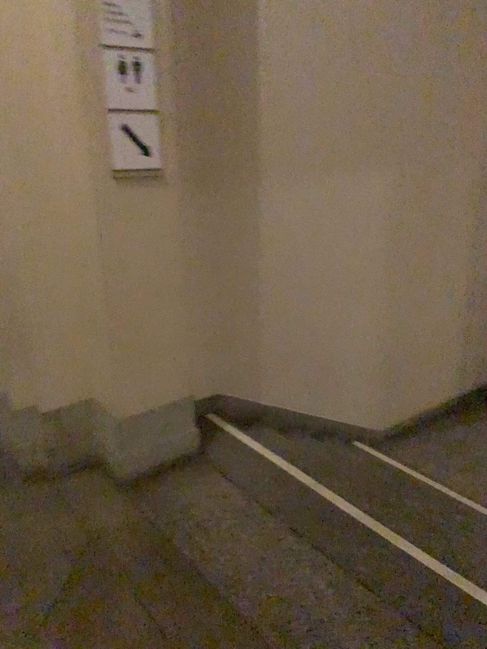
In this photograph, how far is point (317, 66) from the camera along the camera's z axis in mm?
3068

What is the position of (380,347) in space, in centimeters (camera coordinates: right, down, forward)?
(101, 18, 404)

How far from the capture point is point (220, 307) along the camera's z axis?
121 inches

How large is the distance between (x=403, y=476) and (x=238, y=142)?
218cm

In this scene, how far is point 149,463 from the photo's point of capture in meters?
2.55

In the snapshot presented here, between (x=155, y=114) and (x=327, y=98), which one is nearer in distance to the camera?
(x=155, y=114)

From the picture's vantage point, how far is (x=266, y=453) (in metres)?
2.69

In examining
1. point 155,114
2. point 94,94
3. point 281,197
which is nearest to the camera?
point 94,94

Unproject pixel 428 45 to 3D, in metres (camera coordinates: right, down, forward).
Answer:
(1.21, -1.82, 3.58)

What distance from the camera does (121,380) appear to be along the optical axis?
2367mm

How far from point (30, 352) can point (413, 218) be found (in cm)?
278

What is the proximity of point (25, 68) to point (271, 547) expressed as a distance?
208 cm

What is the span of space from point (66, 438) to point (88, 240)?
952 millimetres

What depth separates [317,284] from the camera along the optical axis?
349cm

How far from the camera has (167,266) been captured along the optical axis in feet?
7.77

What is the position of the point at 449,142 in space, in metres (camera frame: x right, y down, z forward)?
(1.49, -1.31, 3.95)

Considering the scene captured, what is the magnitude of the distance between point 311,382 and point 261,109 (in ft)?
5.80

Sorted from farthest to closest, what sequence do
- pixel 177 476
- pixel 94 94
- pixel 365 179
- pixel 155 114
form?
pixel 365 179
pixel 177 476
pixel 155 114
pixel 94 94

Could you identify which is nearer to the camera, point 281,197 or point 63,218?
point 63,218

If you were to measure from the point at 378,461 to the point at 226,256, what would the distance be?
64.5 inches

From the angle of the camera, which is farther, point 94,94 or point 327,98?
point 327,98

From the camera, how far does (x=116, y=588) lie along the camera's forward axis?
191 centimetres

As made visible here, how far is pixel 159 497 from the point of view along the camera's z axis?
2.40 meters
